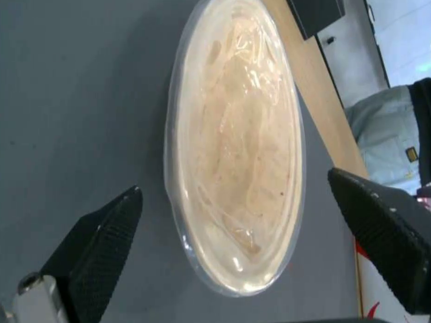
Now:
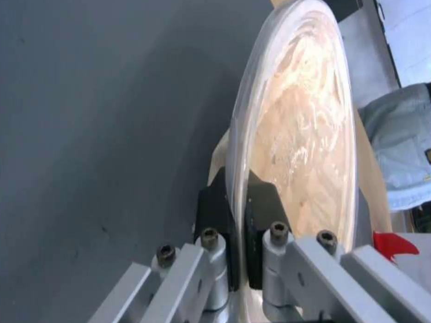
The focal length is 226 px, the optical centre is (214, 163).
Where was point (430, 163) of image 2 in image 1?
[410, 161]
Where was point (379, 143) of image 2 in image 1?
[364, 142]
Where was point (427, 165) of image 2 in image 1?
[408, 163]
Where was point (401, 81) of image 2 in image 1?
[390, 82]
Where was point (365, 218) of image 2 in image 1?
hidden
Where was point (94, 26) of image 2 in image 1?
[112, 49]
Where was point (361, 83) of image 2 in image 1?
[352, 83]
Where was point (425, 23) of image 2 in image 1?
[412, 26]
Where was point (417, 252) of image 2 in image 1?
hidden
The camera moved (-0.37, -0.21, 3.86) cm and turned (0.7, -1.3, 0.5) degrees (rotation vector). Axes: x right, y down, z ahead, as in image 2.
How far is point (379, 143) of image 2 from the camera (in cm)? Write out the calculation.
In image 1: (364, 142)
Lens distortion: small, but non-square pixels can throw off triangulation
Estimated depth ≈ 92.6 cm
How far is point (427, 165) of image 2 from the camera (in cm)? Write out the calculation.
In image 1: (408, 163)
Lens distortion: small
Corrected for the turn = (408, 163) rotated by (-0.7, 1.3, -0.5) degrees = (417, 164)
Shift in x = 417 - 427 = -10 px
Pixels from centre = 417 - 214 = 203 px
Depth = (focal length · move right - pixels from centre · move ahead) / shift = (226 · (-0.37) - 203 · 3.86) / (-10) = (-83.62 - 783.58) / (-10) = -867.2 / (-10) = 86.7 cm
